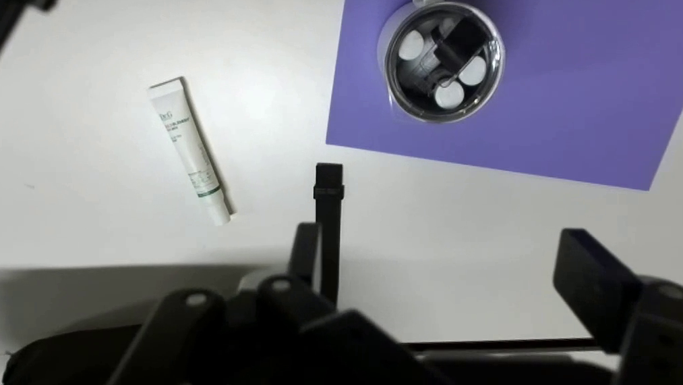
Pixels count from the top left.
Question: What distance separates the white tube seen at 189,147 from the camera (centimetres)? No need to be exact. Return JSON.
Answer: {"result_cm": 46}

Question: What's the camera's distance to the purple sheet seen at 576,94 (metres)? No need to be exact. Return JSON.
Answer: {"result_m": 0.46}

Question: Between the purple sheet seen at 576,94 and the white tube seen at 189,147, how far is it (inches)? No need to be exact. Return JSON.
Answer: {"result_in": 14}

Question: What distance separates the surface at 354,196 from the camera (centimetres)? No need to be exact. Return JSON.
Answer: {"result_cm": 50}

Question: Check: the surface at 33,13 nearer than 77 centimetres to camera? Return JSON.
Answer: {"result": true}

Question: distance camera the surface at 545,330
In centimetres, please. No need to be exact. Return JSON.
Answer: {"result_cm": 57}

